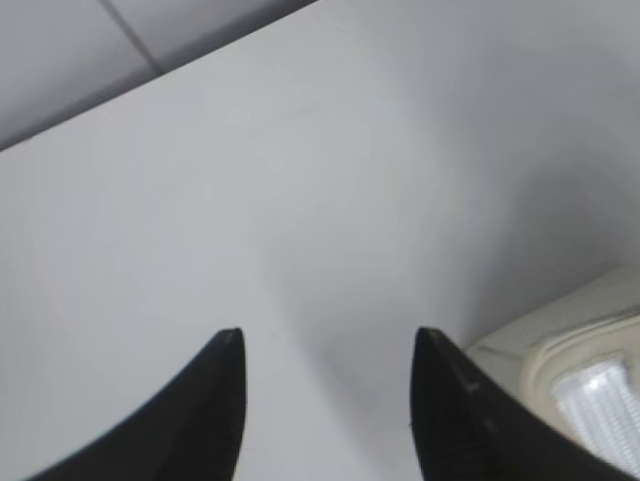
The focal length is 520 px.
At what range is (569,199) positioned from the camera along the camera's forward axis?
41.6cm

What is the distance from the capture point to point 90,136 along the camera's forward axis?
1.464ft

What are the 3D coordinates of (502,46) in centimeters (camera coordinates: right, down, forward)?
(15.3, -16.3, 43.9)

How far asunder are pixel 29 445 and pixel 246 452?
0.553ft

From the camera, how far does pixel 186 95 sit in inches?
17.61

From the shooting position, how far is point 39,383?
1.364 feet

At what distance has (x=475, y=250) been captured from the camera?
41.4 centimetres

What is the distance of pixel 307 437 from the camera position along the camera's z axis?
0.40m

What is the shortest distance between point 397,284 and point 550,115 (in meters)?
0.19

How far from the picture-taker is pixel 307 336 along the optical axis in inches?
16.18

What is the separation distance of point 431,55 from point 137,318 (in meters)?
0.33

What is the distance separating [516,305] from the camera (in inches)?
16.00

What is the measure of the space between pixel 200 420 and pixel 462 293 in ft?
1.15

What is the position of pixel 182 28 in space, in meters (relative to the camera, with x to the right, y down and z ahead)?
(-0.124, -0.191, 0.466)

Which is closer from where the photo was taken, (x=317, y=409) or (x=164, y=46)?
(x=317, y=409)
